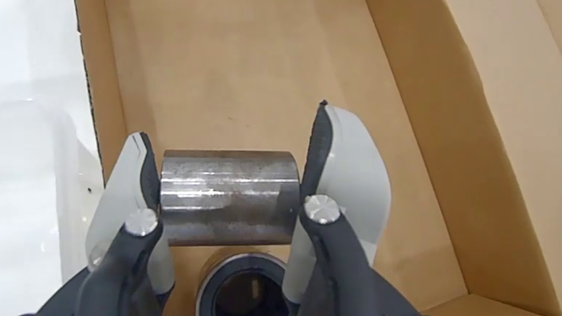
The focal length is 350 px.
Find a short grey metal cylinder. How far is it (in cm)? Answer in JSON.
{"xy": [215, 196], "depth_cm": 11.2}
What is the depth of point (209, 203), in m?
0.112
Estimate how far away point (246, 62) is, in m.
0.254
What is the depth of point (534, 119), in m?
0.211
